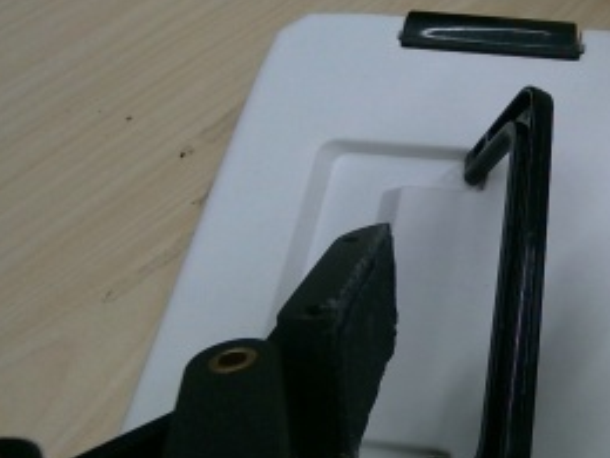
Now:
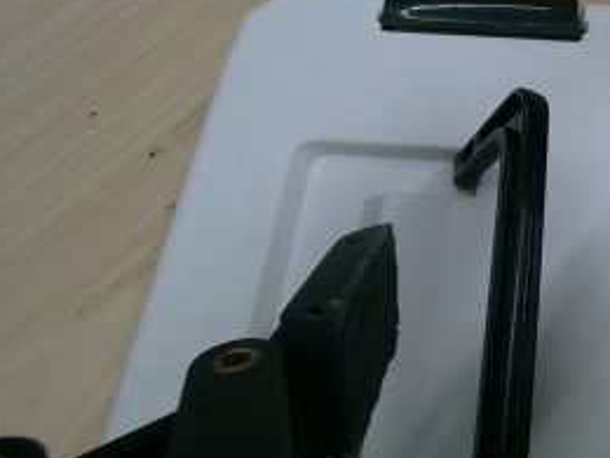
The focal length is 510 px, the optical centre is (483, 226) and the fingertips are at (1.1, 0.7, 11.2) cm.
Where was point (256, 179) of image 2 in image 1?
[284, 173]
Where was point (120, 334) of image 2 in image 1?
[145, 316]
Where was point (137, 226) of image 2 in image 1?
[165, 218]
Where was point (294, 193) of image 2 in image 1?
[317, 188]
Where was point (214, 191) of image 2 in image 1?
[245, 182]
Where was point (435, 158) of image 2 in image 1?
[447, 157]
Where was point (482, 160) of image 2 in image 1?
[492, 154]
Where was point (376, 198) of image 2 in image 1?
[393, 191]
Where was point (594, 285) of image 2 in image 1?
[592, 288]
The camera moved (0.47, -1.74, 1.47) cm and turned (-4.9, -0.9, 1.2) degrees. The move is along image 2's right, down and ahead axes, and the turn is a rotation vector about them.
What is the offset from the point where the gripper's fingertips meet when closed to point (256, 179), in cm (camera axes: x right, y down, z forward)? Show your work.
Same point in image 1: (284, 173)
Lens distortion: small
Without the rotation = (284, 173) rotated by (4.9, 0.9, -1.2) degrees = (289, 133)
Disparity in y = 133 - 179 = -46 px
Pixels from centre = 133 - 226 = -93 px
Depth = (focal length * move down - pixels from centre * move ahead) / disparity = (510 * (-1.74) - (-93) * 1.47) / (-46) = (-887.4 - (-136.71)) / (-46) = -750.69 / (-46) = 16.3 cm
Right of the camera = (x - centre x) * depth / focal length = (256 - 483) * 16.3 / 510 = -7.3 cm
Down from the camera = (y - centre y) * depth / focal length = (179 - 226) * 16.3 / 510 = -1.5 cm
Offset = (right, down, depth) - fingertips = (-7.3, -1.5, 16.3) - (1.1, 0.7, 11.2) = (-8.4, -2.2, 5.1) cm
If I closed now, would that point be between the fingertips? no
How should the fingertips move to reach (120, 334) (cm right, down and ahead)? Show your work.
Same point in image 1: (145, 316)
Lens distortion: small
Without the rotation = (145, 316) rotated by (4.9, 0.9, -1.2) degrees = (162, 278)
Disparity in y = 278 - 334 = -56 px
Pixels from centre = 278 - 226 = 52 px
Depth = (focal length * move down - pixels from centre * move ahead) / disparity = (510 * (-1.74) - 52 * 1.47) / (-56) = (-887.4 - 76.44) / (-56) = -963.84 / (-56) = 17.2 cm
Right of the camera ~ -12.4 cm
Down from the camera ~ 3.7 cm
Offset = (right, down, depth) - fingertips = (-12.4, 3.7, 17.2) - (1.1, 0.7, 11.2) = (-13.5, 3.0, 6.0) cm
If I closed now, would that point be between the fingertips? no
